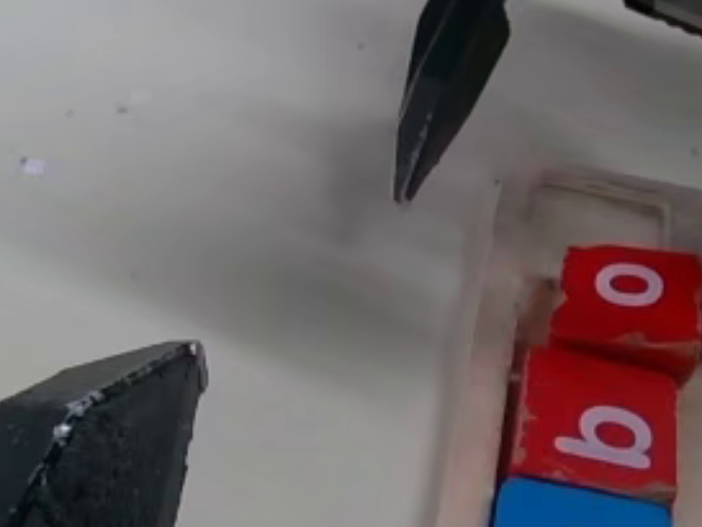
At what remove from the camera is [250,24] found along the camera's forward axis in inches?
11.06

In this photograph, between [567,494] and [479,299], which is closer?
[567,494]

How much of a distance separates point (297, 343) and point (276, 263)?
2.2 cm

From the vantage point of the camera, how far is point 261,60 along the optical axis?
269 millimetres

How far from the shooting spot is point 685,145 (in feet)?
0.876

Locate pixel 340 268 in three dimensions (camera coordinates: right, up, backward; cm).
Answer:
(-0.2, -0.1, -22.1)

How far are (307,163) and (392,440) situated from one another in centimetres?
8.1

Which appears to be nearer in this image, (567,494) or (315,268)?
(567,494)

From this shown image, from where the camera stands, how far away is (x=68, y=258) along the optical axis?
0.216 m

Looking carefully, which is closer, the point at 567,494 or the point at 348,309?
the point at 567,494

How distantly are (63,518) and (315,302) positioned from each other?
14.2 cm

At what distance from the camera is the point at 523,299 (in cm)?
22.0

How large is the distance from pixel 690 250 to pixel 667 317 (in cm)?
3.8

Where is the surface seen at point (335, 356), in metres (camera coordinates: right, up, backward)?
(-0.003, -0.019, -0.204)

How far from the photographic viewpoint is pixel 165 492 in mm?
94

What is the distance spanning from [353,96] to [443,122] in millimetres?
42

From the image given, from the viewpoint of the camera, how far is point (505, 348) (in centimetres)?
20.9

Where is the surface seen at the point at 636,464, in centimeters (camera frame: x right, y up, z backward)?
(5.3, -3.7, -18.3)

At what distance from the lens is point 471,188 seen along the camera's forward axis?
9.69 inches

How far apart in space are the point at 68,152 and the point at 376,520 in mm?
115

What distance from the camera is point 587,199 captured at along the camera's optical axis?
0.802 ft
